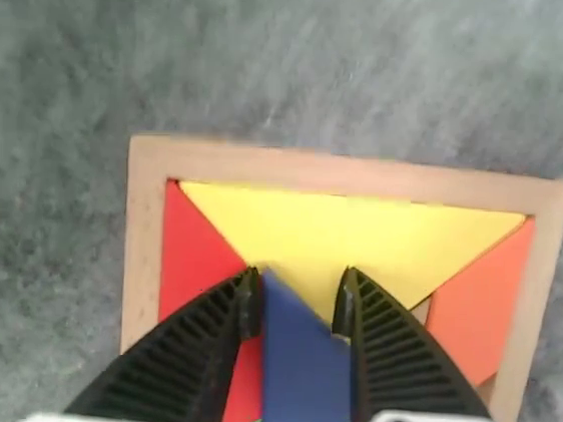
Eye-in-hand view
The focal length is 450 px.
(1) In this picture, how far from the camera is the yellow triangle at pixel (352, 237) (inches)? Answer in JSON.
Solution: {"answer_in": 5.2}
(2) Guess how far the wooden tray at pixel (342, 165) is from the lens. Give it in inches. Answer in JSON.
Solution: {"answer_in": 5.0}
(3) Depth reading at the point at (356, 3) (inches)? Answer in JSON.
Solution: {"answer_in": 4.9}
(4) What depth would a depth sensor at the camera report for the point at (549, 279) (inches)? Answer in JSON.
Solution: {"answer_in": 5.5}
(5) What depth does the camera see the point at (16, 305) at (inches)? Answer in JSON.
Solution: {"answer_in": 5.4}
